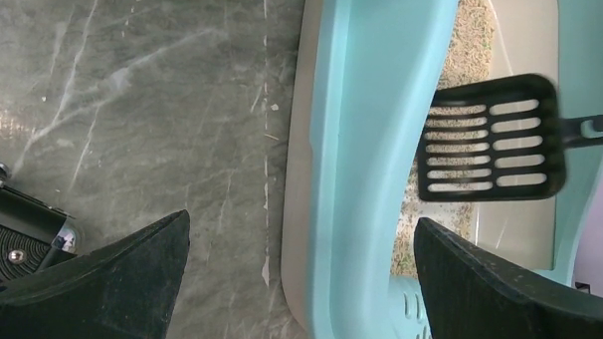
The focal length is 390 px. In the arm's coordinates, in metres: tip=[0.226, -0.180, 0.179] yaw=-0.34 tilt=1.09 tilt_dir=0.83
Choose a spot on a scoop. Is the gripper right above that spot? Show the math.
Scoop: pixel (490, 150)
Going straight down, the gripper lands at: (171, 212)
Offset right in the picture ~ 0.221 m
Offset up in the picture ~ 0.055 m
Picture right, in the arm's axes = (cos(yaw), sin(yaw)) = (cos(-0.34), sin(-0.34)) = (0.943, -0.333)
Picture up, in the arm's axes = (-sin(yaw), cos(yaw)) = (0.333, 0.943)
Move = offset right * picture right + offset up * picture up = 0.221 * (0.943, -0.333) + 0.055 * (0.333, 0.943) = (0.227, -0.022) m
Goal = tip + move = (0.226, -0.180) + (0.227, -0.022) = (0.453, -0.202) m
Length of the move = sqrt(0.227**2 + (-0.022)**2) = 0.228 m
Lined up (within 0.02 m)? 0.228 >= 0.02, so no
